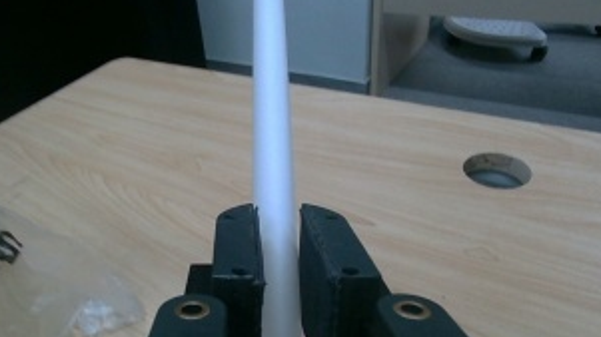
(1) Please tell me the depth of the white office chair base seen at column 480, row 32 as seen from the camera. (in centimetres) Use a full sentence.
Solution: Seen from the camera, the white office chair base seen at column 480, row 32 lies at a depth of 165.4 centimetres.
